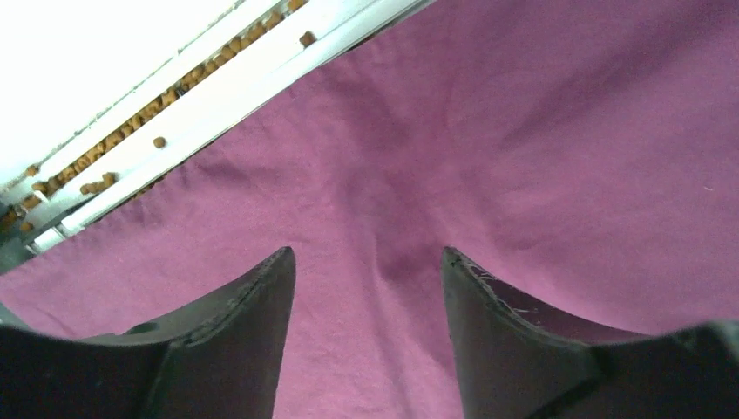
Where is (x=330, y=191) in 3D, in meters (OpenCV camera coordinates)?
(-0.020, -0.009, 0.182)

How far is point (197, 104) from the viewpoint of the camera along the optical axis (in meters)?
0.203

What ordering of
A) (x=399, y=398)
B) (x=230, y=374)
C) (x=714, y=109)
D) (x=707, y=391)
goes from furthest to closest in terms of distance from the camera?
(x=399, y=398)
(x=714, y=109)
(x=230, y=374)
(x=707, y=391)

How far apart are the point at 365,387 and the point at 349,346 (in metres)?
0.035

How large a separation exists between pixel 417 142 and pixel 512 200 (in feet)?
0.170

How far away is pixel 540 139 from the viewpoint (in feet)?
0.526

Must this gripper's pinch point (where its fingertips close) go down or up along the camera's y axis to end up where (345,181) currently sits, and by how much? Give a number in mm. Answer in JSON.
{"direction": "up", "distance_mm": 32}

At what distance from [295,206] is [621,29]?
155mm

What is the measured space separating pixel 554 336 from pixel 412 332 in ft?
0.514

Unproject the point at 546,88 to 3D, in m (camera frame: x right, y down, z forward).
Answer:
(0.071, -0.050, 0.151)

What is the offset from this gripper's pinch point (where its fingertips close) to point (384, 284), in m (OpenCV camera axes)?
(0.009, 0.021, 0.051)

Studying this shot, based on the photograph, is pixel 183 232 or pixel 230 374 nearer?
pixel 230 374

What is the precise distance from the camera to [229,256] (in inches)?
8.07

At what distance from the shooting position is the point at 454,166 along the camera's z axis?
170 millimetres

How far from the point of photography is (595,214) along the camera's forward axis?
0.561 ft

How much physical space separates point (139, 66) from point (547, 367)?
0.748 ft

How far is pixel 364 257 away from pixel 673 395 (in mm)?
159

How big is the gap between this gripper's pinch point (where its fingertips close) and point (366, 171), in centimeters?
4.5

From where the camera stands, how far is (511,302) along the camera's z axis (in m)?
0.089

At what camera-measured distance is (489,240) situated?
0.601 ft

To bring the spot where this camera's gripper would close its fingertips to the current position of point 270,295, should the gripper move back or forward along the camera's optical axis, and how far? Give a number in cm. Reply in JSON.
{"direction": "back", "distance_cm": 3.6}

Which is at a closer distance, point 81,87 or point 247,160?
point 247,160

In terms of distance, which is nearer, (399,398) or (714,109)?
(714,109)

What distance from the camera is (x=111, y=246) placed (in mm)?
212

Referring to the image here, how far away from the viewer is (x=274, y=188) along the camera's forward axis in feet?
0.606

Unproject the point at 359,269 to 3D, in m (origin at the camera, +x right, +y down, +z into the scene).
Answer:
(-0.006, 0.031, 0.199)

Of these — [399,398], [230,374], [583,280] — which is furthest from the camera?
[399,398]
